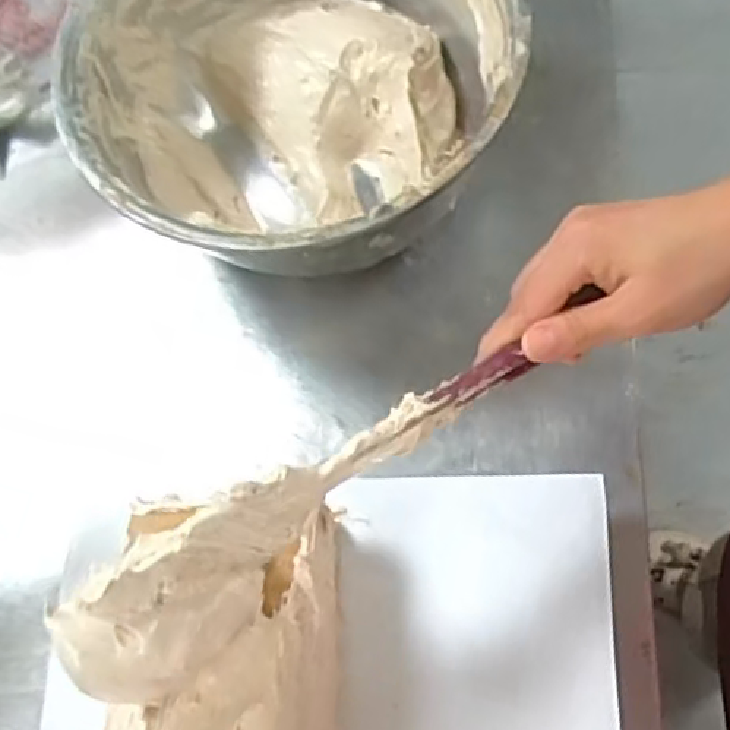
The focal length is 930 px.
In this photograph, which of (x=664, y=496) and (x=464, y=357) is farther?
(x=664, y=496)

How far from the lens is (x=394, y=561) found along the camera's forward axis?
485 mm

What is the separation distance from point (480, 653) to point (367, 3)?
0.413 metres

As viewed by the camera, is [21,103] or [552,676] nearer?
[552,676]

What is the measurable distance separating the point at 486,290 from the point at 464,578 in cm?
18.9

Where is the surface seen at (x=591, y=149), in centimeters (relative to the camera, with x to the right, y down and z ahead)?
(14.9, -14.0, 60.5)

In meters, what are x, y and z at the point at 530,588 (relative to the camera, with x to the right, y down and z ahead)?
(0.085, 0.115, 0.468)

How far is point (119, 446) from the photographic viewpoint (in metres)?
0.578

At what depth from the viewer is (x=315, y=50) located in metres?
0.601

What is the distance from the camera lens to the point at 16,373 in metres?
0.605

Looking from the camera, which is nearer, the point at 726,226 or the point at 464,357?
the point at 726,226

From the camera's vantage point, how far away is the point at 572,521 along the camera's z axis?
1.561 feet

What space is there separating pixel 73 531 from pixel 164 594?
0.669ft

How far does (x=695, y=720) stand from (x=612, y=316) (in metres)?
0.880

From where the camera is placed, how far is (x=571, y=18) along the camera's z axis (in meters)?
0.646

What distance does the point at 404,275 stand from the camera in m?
0.588

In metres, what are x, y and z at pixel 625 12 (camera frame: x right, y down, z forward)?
(0.400, -0.538, 1.420)

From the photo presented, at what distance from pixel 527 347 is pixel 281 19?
0.322m

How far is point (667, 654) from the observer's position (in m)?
1.111

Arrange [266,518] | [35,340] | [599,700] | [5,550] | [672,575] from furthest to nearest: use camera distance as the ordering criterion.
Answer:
[672,575] > [35,340] > [5,550] > [599,700] > [266,518]

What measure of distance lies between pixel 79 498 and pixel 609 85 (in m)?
0.428

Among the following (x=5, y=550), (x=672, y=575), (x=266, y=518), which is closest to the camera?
(x=266, y=518)

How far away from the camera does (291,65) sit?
1.993 feet
